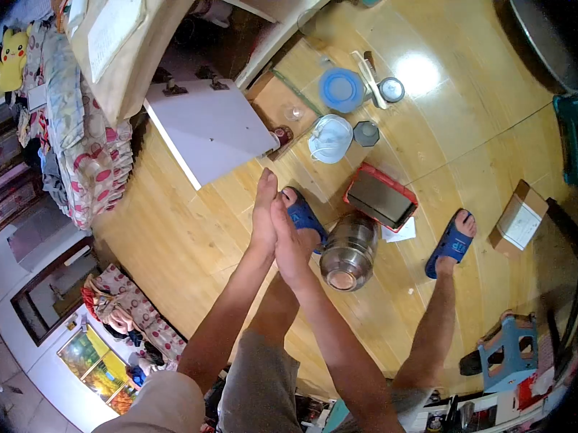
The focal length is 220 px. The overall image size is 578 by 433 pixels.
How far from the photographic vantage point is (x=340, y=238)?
0.613m

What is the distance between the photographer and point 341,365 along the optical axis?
0.283 metres

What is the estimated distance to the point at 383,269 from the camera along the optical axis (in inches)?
30.54

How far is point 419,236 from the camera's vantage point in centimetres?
65.2

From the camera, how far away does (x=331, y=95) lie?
0.344m

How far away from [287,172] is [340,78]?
440 mm

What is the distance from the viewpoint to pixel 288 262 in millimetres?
289

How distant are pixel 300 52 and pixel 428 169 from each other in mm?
496

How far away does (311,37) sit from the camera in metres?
0.486

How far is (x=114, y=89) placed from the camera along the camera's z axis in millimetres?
225

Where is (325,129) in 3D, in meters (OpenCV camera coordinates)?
(0.107, -0.247, 0.592)

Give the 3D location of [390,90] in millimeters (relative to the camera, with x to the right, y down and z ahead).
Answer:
(267, -325, 466)

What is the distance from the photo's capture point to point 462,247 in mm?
529

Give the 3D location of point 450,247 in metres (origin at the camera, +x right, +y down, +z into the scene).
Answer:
(0.507, 0.094, 0.558)
